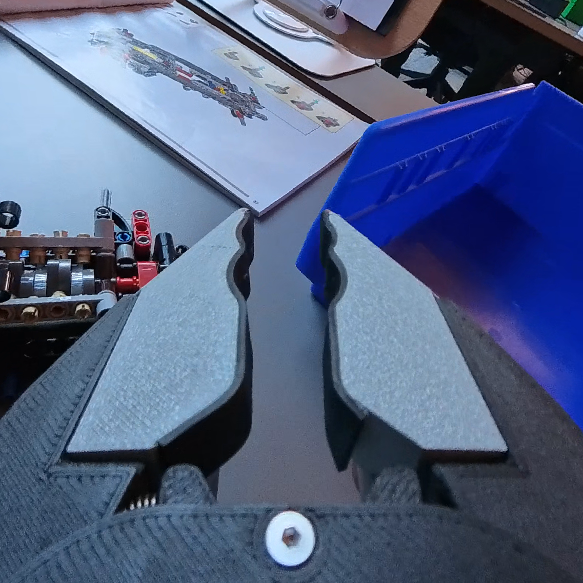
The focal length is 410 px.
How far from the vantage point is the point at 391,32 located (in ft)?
1.185

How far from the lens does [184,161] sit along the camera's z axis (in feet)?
0.877

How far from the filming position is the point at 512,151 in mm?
370

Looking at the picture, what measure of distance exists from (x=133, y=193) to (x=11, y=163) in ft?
0.213

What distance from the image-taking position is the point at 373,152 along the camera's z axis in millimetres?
177

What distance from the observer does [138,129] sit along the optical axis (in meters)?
0.271

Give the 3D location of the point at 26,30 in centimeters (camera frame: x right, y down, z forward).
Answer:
(-19.9, -19.8, 29.2)

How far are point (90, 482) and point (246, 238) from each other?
0.072 meters

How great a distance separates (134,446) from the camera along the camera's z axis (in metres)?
0.066

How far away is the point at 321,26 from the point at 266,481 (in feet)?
1.251

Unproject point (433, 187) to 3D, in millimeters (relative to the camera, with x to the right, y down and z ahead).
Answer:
(101, -76, 289)

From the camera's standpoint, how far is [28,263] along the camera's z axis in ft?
0.572

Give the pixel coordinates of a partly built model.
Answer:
(9, 268)

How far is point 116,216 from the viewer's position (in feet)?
0.623

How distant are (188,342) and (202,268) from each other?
2.6 centimetres
